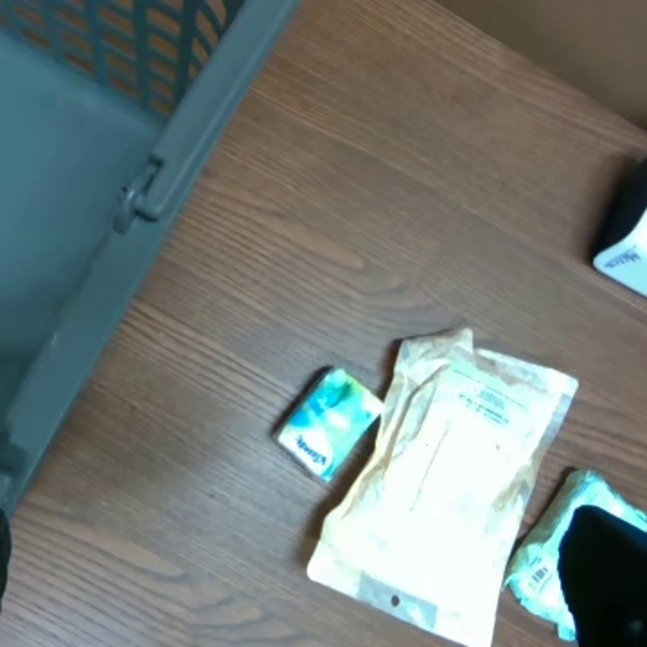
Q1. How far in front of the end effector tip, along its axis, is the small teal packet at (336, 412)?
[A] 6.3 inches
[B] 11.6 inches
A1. [B] 11.6 inches

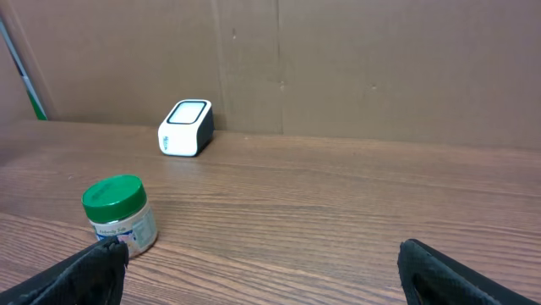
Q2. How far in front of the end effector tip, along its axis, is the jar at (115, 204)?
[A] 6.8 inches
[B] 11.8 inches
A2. [A] 6.8 inches

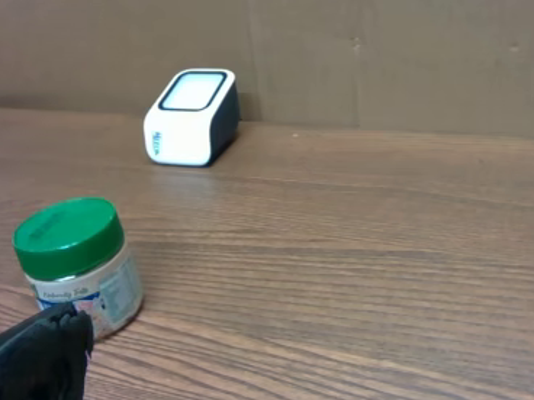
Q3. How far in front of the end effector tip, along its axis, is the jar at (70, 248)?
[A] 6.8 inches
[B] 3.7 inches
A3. [A] 6.8 inches

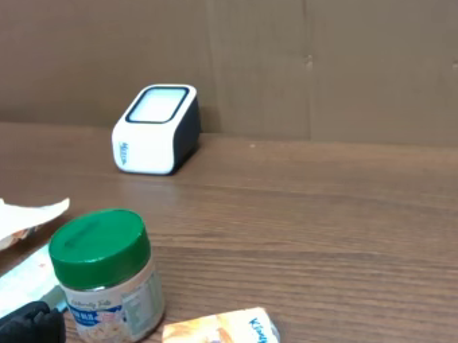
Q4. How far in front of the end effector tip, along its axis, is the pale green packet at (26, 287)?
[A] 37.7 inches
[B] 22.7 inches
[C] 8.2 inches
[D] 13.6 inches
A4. [C] 8.2 inches

